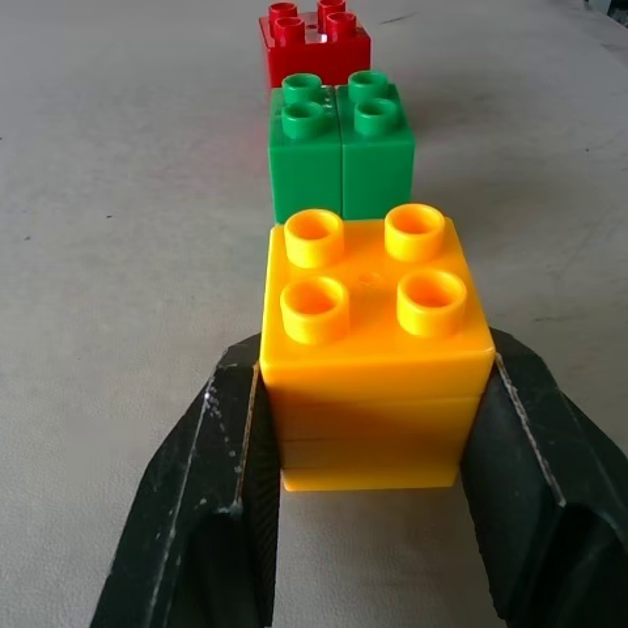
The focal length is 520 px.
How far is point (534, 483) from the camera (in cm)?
6.1
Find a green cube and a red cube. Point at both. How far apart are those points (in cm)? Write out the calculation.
Green cube: pixel (378, 143), depth ≈ 11.5 cm
Red cube: pixel (323, 42), depth ≈ 15.7 cm
Difference in the image plane ≈ 4.7 cm
Depth difference = 15.7 - 11.5 = 4.2 cm
Total distance = √(difference in the image plane² + depth difference²) = √(4.7² + 4.2²) = 6.3 cm
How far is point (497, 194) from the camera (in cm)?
15.8
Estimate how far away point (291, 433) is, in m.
0.08
